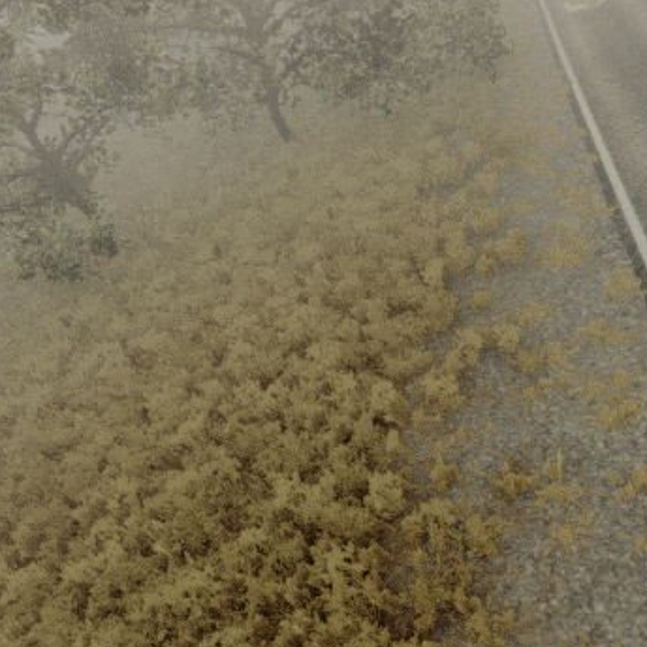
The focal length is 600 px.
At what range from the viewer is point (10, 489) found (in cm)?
971

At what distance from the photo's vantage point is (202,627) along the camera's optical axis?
6.88 m

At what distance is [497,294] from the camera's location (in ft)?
31.6

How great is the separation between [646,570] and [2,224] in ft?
48.6

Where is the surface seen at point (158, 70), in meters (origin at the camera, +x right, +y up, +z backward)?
(-4.07, 6.42, -16.00)

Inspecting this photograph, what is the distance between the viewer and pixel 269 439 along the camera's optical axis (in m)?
8.87

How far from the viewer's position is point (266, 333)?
10.7m

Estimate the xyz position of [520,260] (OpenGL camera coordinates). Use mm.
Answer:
(3397, 1080, -9980)

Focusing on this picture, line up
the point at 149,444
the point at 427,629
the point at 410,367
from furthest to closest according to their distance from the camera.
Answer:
1. the point at 149,444
2. the point at 410,367
3. the point at 427,629

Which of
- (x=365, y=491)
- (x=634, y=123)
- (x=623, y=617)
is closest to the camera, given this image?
(x=623, y=617)

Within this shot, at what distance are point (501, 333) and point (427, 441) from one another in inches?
74.8

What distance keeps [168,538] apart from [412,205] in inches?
334

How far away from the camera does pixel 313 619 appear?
247 inches

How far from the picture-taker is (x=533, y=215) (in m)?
11.2

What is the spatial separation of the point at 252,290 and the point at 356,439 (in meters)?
5.11

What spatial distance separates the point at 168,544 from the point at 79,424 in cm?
375

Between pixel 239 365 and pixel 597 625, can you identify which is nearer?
pixel 597 625

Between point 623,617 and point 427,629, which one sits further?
point 427,629

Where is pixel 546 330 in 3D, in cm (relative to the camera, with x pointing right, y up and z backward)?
(327, -10, -844)

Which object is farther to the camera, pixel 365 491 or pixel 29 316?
pixel 29 316

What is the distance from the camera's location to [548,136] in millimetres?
13718

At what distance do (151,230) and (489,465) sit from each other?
12858mm

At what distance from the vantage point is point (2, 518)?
993 centimetres
